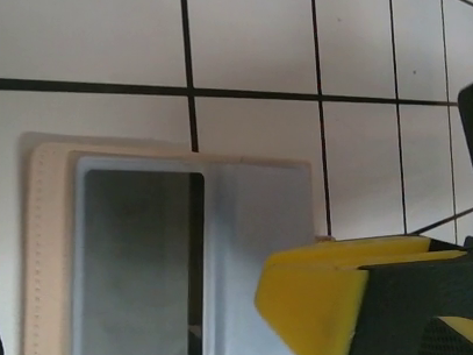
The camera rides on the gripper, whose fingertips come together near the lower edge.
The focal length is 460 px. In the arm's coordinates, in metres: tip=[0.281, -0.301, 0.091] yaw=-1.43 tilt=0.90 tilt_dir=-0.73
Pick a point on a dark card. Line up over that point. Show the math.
Dark card: at (138, 284)
Spot straight below the gripper: (42, 286)
Error right in the picture ≈ 0.035 m
Error up in the picture ≈ -0.003 m
Picture right, in the arm's axes = (cos(yaw), sin(yaw)) = (cos(-1.43), sin(-1.43)) = (0.140, -0.990)
Picture up, in the arm's axes = (-sin(yaw), cos(yaw)) = (0.990, 0.140)
Move = error right × picture right + error up × picture up = 0.035 × (0.140, -0.990) + (-0.003) × (0.990, 0.140) = (0.002, -0.035) m
Target = tip + move = (0.281, -0.301) + (0.002, -0.035) = (0.283, -0.336) m
Length of the move = √(0.002² + (-0.035)²) = 0.035 m
Lined up to begin with (within 0.02 m)? 0.035 ≥ 0.02, so no
